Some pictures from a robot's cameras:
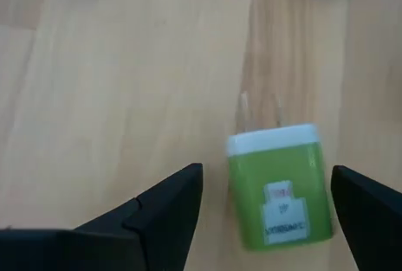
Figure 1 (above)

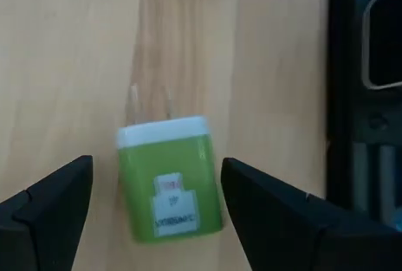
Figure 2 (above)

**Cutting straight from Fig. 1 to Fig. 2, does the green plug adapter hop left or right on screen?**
Left.

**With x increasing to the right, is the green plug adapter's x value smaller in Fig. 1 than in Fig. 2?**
No.

